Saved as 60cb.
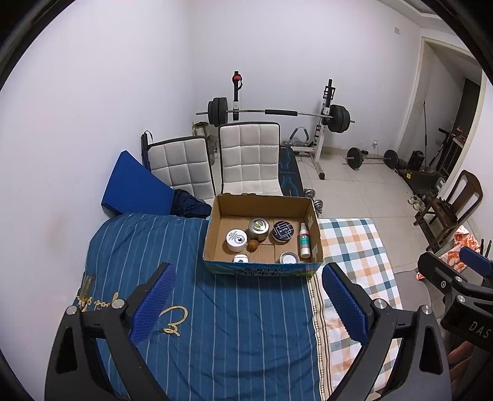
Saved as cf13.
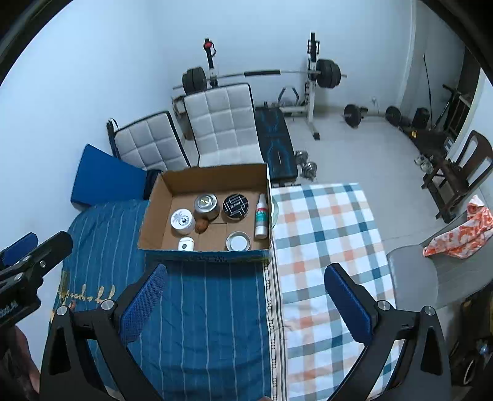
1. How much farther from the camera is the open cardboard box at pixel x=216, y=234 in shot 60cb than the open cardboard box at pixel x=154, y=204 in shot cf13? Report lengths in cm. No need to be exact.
12 centimeters
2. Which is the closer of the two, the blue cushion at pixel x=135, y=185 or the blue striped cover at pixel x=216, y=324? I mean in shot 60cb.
the blue striped cover
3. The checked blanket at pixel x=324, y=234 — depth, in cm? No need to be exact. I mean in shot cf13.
47 centimeters
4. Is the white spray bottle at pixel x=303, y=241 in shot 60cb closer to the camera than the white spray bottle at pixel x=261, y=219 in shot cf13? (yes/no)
no
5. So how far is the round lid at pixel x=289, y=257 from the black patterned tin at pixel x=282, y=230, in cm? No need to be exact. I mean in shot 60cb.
9 centimeters
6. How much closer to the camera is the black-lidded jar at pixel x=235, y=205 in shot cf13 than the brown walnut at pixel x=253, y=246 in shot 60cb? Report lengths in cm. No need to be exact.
8 centimeters
